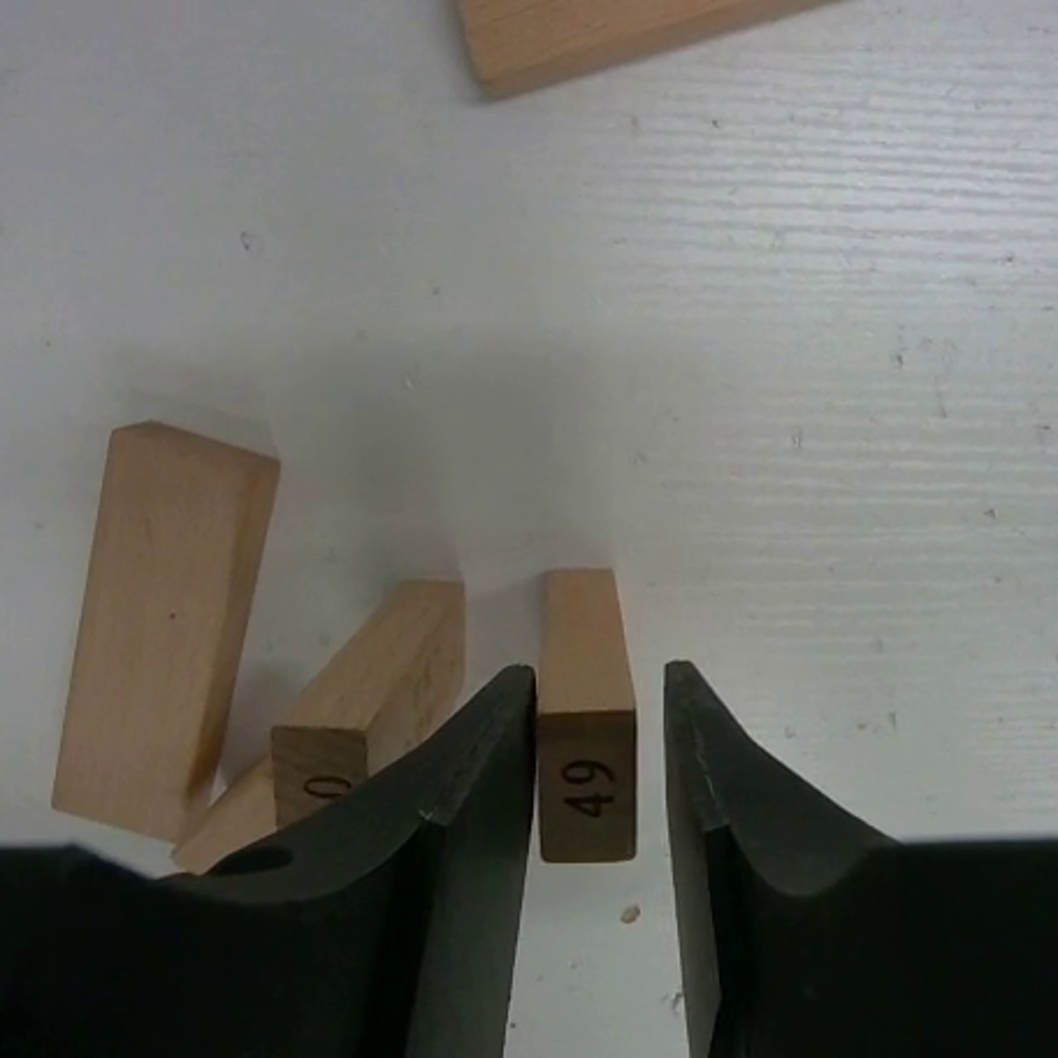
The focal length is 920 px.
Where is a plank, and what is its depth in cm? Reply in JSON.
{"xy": [186, 497], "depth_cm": 18.3}
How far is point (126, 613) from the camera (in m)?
0.190
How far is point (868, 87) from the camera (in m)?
0.175
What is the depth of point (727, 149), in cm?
17.8
